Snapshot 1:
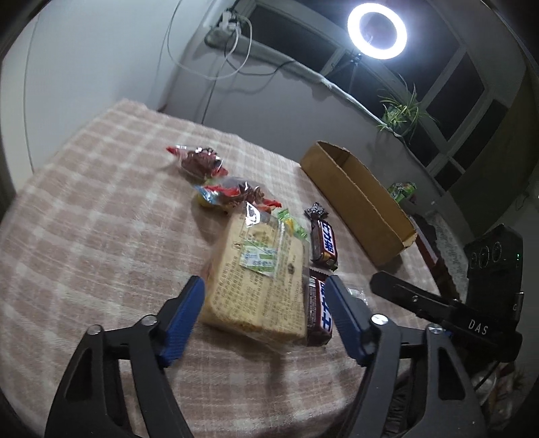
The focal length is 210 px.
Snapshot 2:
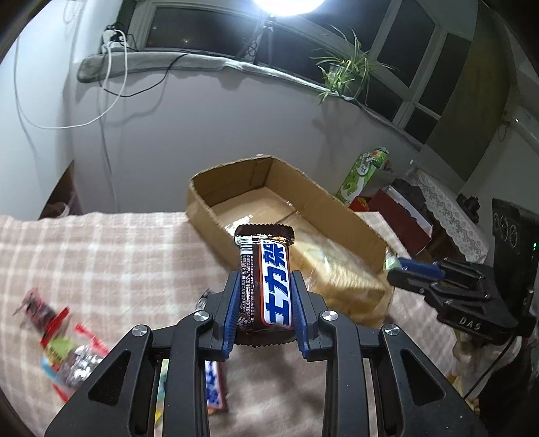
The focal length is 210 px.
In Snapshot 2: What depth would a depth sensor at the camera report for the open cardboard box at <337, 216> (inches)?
11.6

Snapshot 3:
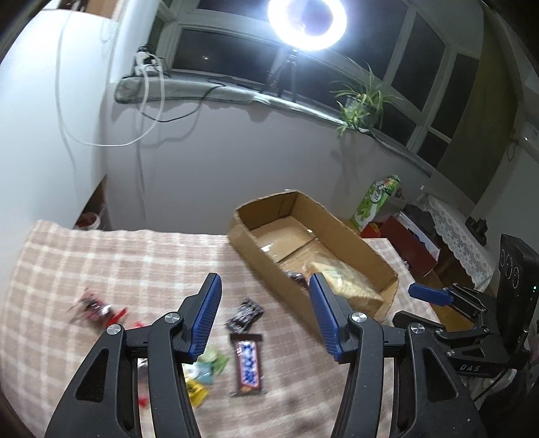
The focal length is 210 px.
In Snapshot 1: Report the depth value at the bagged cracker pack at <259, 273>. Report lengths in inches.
5.8

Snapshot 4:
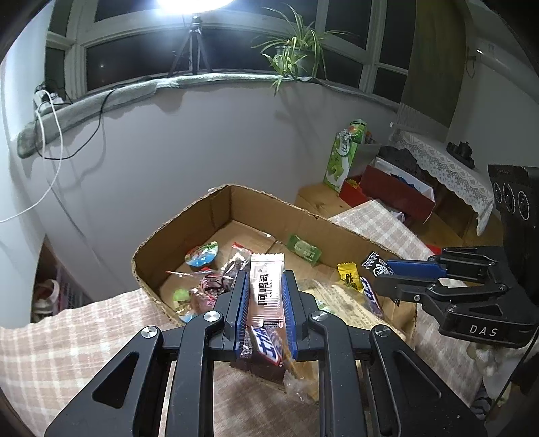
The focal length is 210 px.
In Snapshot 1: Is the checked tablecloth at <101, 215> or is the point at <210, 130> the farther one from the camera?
point at <210, 130>

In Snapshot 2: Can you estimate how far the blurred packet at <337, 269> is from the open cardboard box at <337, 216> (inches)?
6.0

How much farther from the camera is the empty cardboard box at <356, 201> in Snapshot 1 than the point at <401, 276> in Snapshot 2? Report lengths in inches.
5.9

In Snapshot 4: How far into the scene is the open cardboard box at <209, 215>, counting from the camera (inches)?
9.9

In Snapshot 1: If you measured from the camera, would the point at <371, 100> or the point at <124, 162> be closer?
point at <124, 162>

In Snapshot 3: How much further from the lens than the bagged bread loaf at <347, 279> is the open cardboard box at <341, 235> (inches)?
5.5

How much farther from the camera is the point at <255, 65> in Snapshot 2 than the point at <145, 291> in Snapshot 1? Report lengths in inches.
13.6

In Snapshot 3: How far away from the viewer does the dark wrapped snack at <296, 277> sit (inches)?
9.4

